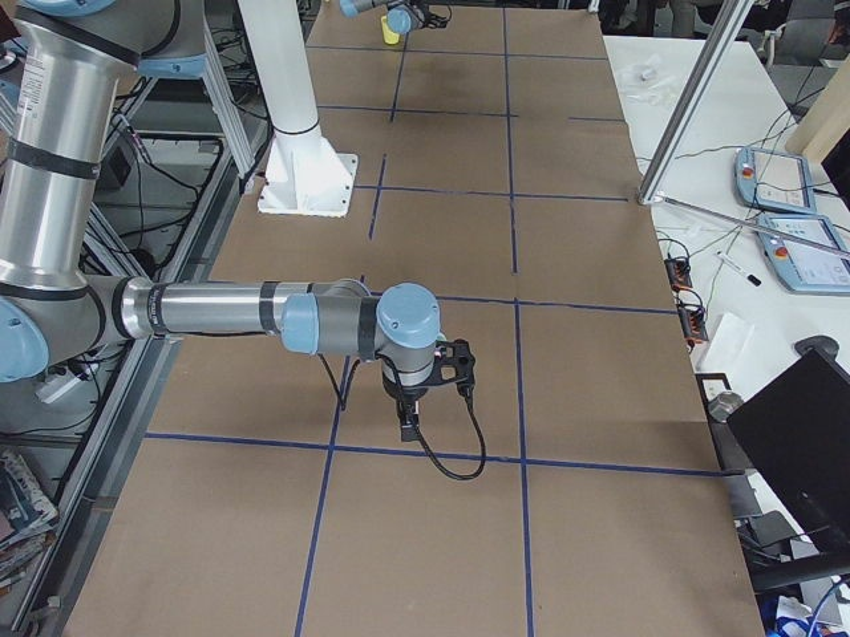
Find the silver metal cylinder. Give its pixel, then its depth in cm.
(720, 408), 108.2 cm
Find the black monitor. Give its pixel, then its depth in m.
(797, 426), 0.821 m
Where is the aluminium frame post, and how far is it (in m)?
(728, 23), 1.015 m
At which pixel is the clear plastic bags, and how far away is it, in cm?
(646, 84), 195.4 cm
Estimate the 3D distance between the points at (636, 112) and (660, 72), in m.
0.254
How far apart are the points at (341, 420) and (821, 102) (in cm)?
181.0
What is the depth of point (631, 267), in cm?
130.6
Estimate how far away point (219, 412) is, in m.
1.069
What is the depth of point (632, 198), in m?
1.445
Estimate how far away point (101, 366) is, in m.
1.934
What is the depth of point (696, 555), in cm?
90.9
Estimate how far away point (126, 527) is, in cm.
93.6
